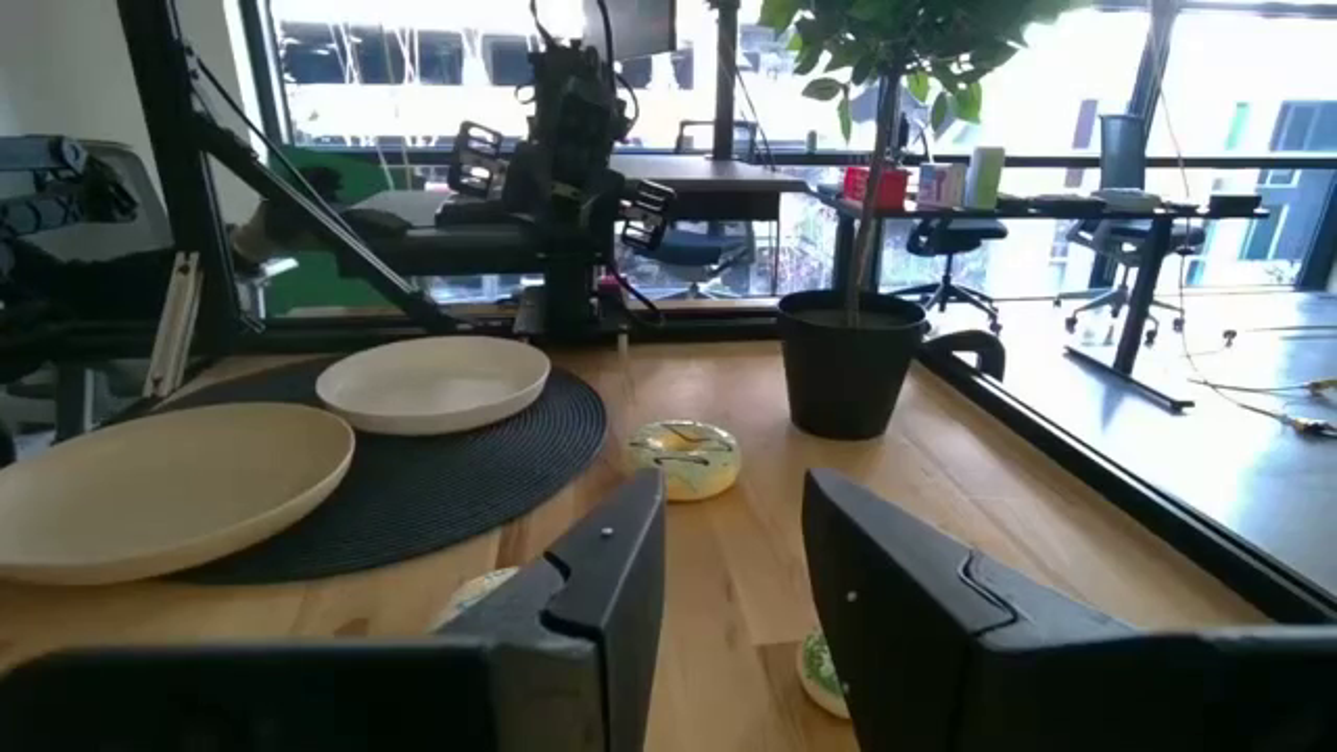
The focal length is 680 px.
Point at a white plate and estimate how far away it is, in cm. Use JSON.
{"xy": [174, 487], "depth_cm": 43.5}
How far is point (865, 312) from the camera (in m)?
0.57
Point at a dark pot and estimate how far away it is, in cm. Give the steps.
Pixel: (847, 364)
Edges: (783, 362), (907, 369)
Span in the image = √((907 - 783)² + (369 - 362)²) = 124 px
Real span ≈ 9.4 cm
Depth = focal length × real span / span in the image = 680 × 9.4 / 124 = 51.5 cm
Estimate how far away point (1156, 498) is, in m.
0.44
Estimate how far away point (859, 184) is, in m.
2.57
